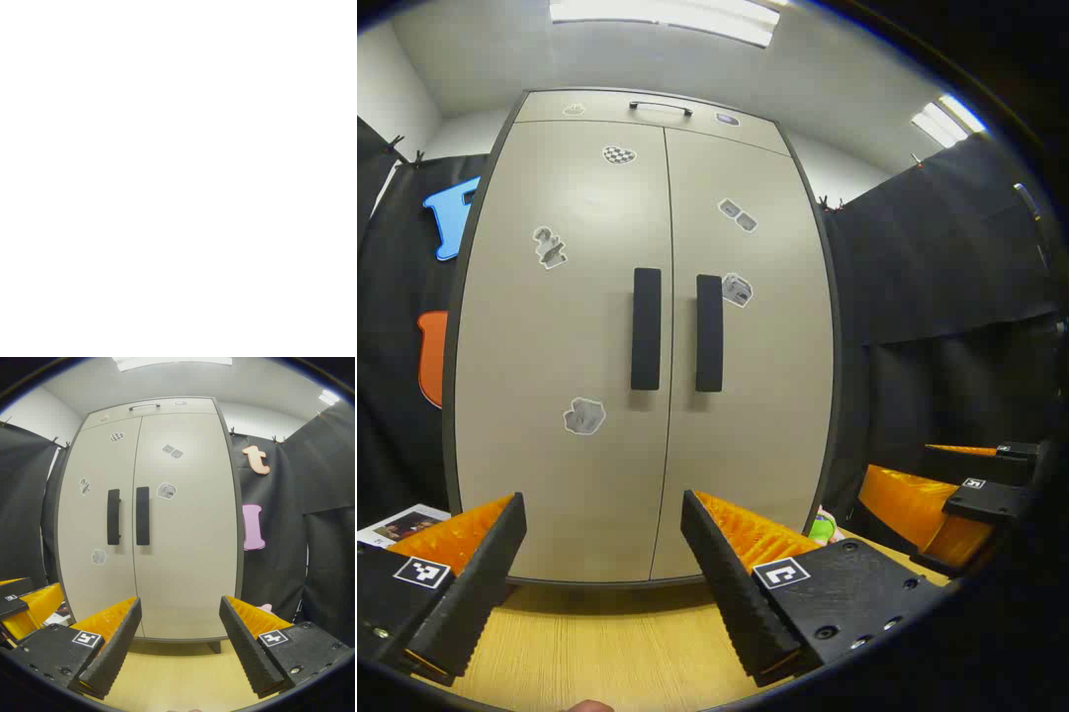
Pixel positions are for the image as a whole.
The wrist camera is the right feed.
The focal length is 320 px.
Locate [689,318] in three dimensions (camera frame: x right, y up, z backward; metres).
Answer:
(-0.026, 0.050, -0.362)

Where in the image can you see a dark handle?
(661, 105)

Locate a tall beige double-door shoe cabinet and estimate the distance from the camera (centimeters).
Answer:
[576,326], 31.2 centimeters

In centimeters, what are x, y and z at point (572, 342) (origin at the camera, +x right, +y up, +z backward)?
(-14.7, 1.7, -30.9)

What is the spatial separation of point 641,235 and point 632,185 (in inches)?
3.48

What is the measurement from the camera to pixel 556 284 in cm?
30.5

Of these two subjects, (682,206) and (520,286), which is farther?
(682,206)

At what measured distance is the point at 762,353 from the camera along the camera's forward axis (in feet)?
1.308

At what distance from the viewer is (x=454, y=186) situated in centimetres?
54.6

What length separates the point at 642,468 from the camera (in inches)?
13.10

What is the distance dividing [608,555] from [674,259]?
427mm

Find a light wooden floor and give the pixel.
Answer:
[616, 642]

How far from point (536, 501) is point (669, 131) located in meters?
0.623

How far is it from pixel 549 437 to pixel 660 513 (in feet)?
0.569

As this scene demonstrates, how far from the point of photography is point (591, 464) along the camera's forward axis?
1.015 feet

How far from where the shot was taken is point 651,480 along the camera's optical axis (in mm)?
336

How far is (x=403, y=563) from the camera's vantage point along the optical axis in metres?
0.037

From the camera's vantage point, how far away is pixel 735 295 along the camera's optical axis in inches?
15.28

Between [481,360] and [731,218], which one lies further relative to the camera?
[731,218]

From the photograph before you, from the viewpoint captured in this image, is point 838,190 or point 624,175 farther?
point 838,190
